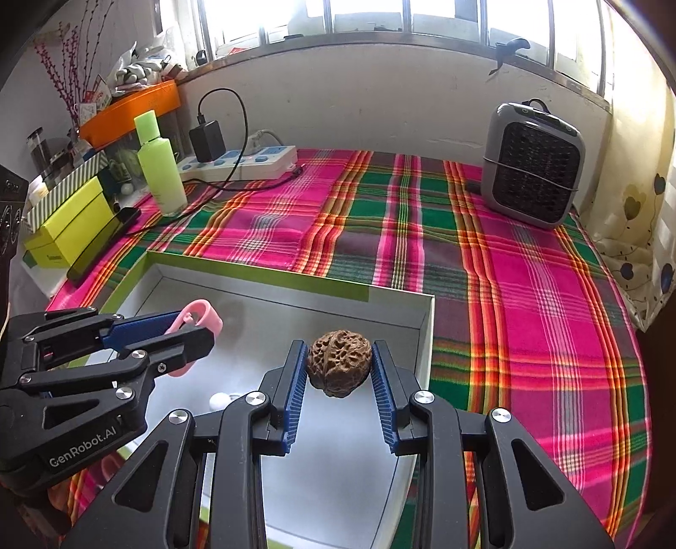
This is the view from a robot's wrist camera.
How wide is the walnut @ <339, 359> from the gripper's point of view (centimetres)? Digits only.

2.7

